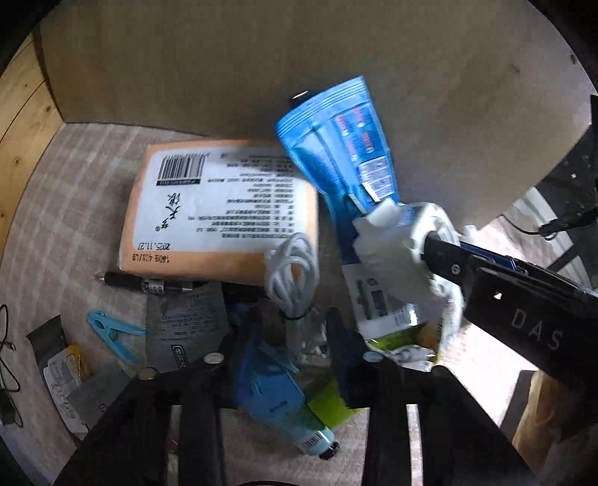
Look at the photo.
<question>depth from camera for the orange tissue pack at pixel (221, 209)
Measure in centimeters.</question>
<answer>10.0 cm.</answer>
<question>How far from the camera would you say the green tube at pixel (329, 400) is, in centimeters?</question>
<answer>10.6 cm.</answer>
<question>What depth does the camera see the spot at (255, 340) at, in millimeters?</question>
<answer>95 mm.</answer>
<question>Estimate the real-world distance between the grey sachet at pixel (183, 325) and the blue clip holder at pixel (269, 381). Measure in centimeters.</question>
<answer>5.4 cm.</answer>
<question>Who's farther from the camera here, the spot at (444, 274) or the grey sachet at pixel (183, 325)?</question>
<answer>The grey sachet at pixel (183, 325).</answer>
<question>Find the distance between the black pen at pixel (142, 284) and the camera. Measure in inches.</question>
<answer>4.3 in.</answer>
